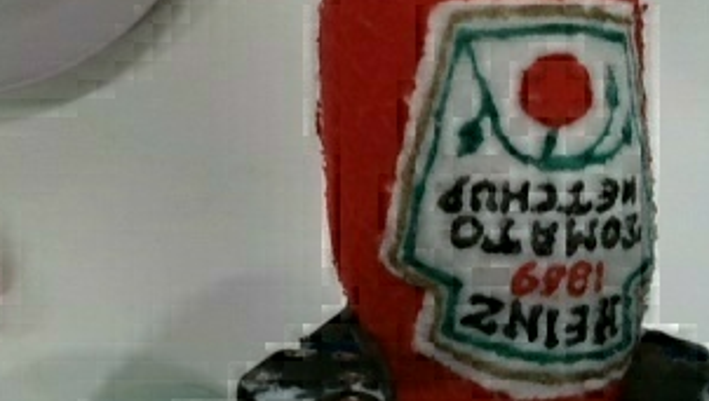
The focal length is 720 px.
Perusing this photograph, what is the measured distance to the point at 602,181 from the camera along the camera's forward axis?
0.405 feet

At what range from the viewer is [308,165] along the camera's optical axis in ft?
1.04

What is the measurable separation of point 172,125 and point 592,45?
23.0cm

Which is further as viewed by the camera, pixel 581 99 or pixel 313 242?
pixel 313 242

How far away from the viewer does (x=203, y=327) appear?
1.013ft

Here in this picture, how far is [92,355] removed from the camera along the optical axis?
12.15 inches

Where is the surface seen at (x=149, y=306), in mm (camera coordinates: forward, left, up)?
(310, 88, -46)

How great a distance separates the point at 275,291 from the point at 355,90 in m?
0.20

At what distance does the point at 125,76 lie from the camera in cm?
31.6

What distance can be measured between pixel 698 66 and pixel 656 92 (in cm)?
2.1

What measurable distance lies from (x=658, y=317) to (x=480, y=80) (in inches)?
8.89

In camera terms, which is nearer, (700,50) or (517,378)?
(517,378)

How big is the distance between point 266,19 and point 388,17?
8.37 inches

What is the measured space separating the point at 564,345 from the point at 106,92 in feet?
0.81

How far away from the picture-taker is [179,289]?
1.020 feet

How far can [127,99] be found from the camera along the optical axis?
0.32m

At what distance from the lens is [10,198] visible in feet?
1.03

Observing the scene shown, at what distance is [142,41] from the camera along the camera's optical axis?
0.32 metres

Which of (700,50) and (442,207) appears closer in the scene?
(442,207)

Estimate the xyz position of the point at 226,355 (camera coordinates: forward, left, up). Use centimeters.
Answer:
(30.7, 5.4, -6.6)

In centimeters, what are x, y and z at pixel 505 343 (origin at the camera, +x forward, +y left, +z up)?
(12.8, -2.7, -2.5)
